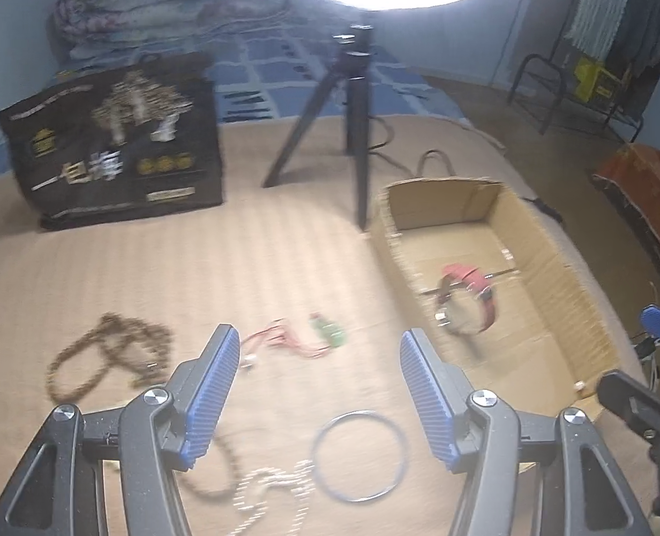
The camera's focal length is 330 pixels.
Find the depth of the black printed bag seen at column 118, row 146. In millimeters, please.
256 mm
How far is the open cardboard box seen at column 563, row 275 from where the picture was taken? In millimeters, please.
273 mm
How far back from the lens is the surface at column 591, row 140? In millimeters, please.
1612 mm
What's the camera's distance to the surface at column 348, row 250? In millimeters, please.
323 mm
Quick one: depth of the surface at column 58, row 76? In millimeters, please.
557 mm
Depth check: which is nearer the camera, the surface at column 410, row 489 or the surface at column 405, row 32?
the surface at column 410, row 489
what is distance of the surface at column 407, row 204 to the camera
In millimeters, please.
315 mm
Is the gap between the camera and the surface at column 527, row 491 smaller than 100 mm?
no
